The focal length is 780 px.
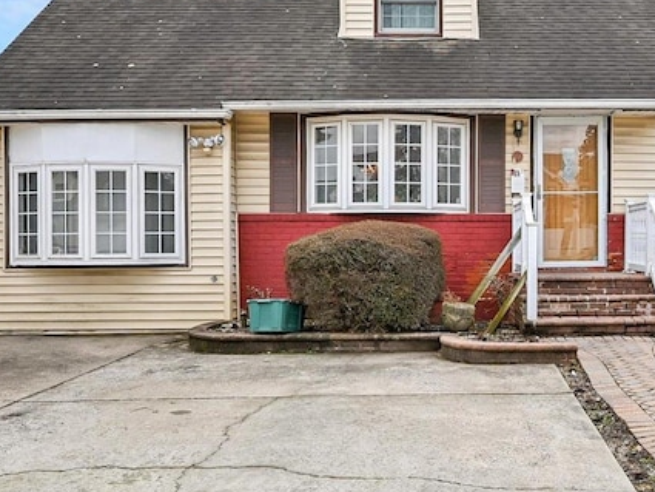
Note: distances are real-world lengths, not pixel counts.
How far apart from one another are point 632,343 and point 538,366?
144 cm

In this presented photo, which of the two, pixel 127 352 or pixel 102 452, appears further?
pixel 127 352

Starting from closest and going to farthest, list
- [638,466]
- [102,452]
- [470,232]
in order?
[638,466], [102,452], [470,232]

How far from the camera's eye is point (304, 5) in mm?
14857

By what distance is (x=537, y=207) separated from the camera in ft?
38.4

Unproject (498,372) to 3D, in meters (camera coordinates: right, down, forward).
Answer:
(1.78, 1.32, 7.91)

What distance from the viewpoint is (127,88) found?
1301cm

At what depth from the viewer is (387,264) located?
994cm

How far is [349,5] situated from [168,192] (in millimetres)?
4430

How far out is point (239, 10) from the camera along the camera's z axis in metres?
15.0

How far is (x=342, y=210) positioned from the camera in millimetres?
12192

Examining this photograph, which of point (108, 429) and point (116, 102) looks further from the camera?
point (116, 102)

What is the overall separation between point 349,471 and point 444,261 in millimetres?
7264

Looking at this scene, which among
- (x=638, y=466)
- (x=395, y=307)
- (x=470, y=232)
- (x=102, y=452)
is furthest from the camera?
(x=470, y=232)

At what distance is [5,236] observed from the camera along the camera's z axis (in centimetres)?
1330

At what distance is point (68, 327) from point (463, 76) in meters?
7.28

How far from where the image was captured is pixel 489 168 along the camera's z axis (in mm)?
12085

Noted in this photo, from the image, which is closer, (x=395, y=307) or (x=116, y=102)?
(x=395, y=307)

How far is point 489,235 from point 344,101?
2.97 meters

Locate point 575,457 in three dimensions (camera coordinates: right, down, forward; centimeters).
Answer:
(158, 135, 475)

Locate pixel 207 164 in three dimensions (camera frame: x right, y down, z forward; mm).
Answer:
(-1760, -1238, 12710)

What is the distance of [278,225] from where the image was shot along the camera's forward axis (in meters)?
12.7

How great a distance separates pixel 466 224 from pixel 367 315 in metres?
2.77
